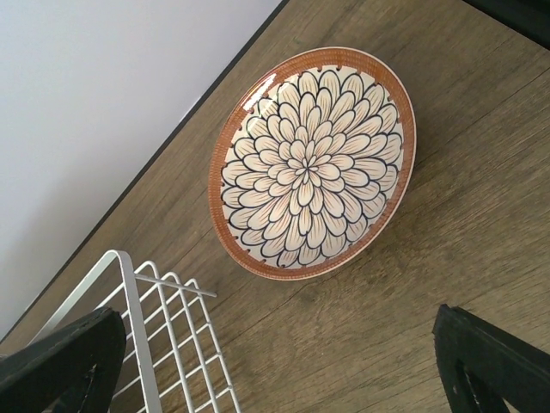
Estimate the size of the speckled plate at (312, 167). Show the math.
Actual span ≈ 20.0 cm
Opposite edges: (244, 266), (380, 61)
Span in the image = √((380 − 244)² + (266 − 61)²) = 246 px
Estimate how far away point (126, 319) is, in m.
0.442
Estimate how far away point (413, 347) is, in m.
0.233
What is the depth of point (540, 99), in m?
0.221
